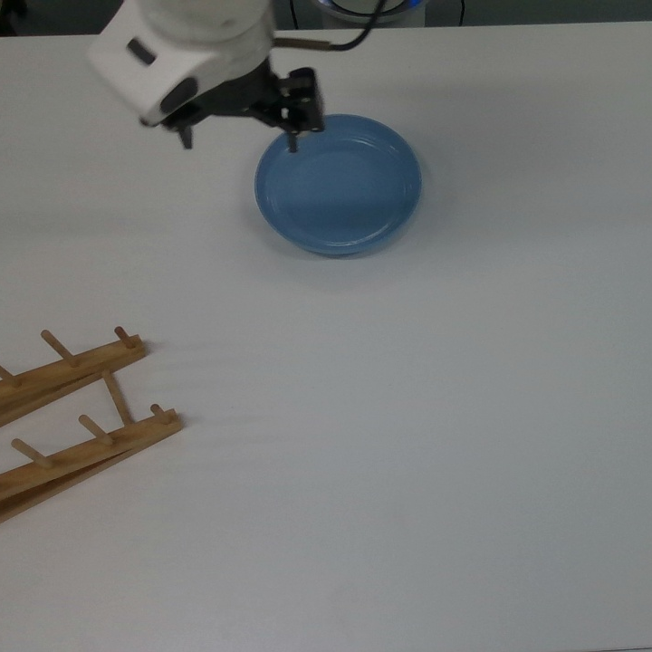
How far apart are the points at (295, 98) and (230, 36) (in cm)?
13.9
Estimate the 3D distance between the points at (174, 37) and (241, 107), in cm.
10.2
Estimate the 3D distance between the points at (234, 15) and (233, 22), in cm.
0.5
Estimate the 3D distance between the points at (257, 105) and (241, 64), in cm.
10.3
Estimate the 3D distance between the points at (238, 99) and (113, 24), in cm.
10.2
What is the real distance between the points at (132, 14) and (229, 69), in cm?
6.9
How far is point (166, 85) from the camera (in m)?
0.53
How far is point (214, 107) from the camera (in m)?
0.61
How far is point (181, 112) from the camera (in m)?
0.67
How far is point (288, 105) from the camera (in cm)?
69.8
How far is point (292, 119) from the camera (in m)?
0.70
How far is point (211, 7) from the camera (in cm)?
49.6
